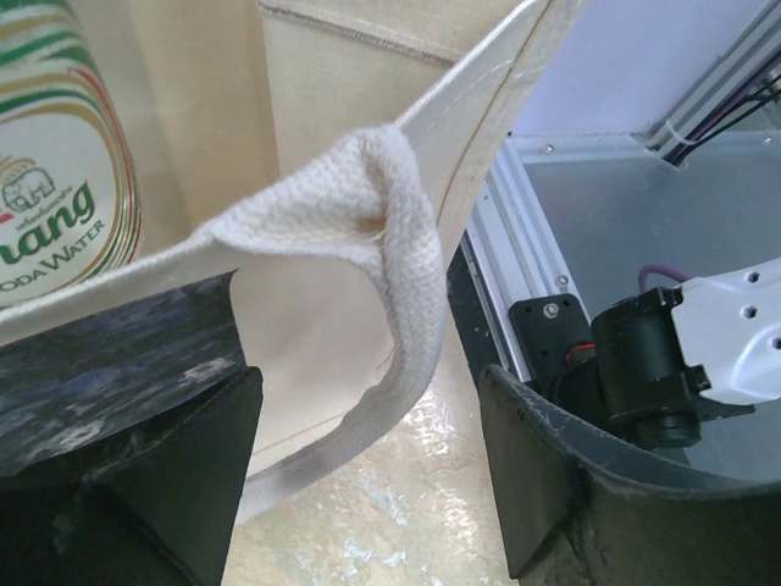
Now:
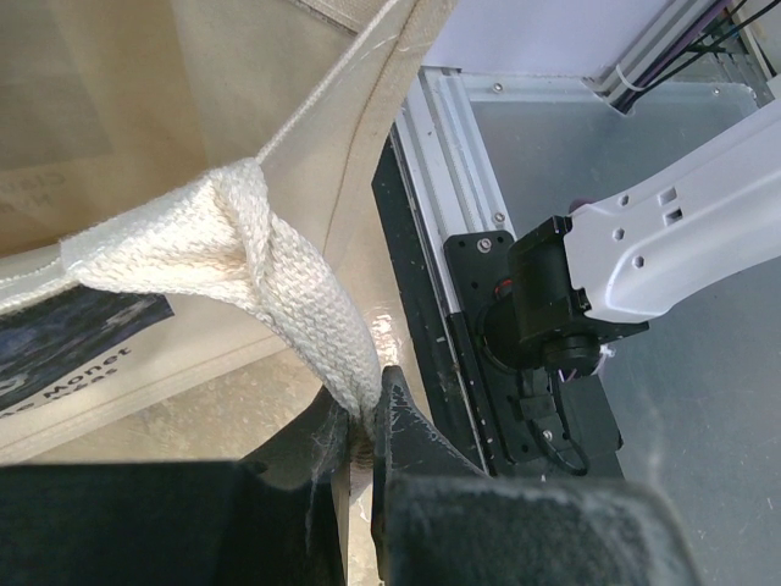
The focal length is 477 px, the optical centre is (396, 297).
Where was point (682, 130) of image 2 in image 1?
[738, 180]
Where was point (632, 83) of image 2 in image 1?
[685, 137]
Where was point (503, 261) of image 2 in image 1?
[573, 328]
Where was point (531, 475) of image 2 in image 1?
on the gripper
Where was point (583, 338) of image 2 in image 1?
[683, 418]
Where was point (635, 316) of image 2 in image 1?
[753, 399]
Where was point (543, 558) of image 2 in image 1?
on the gripper
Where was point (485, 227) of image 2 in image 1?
[549, 291]
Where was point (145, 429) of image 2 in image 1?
hidden
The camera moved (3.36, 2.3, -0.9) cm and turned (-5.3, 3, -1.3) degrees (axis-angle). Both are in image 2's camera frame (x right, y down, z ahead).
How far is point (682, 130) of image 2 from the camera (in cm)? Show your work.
Same point in image 1: (738, 180)
Lens distortion: small
Corrected for the turn = (738, 180) rotated by (5.3, -3, 1.3) degrees = (713, 145)
Disparity in x = 713 − 682 = 31 px
Pixels from centre = 713 − 396 = 317 px
Depth = (focal length × move right − pixels from centre × move ahead) ÷ disparity = (477 × 3.36 − 317 × (-0.9)) ÷ 31 = (1602.72 − (-285.3)) ÷ 31 = 1888.02 ÷ 31 = 60.9 cm
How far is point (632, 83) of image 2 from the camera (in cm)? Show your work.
Same point in image 1: (685, 137)
Lens distortion: small
Corrected for the turn = (685, 137) rotated by (5.3, -3, 1.3) degrees = (665, 98)
Disparity in x = 665 − 632 = 33 px
Pixels from centre = 665 − 396 = 269 px
Depth = (focal length × move right − pixels from centre × move ahead) ÷ disparity = (477 × 3.36 − 269 × (-0.9)) ÷ 33 = (1602.72 − (-242.1)) ÷ 33 = 1844.82 ÷ 33 = 55.9 cm
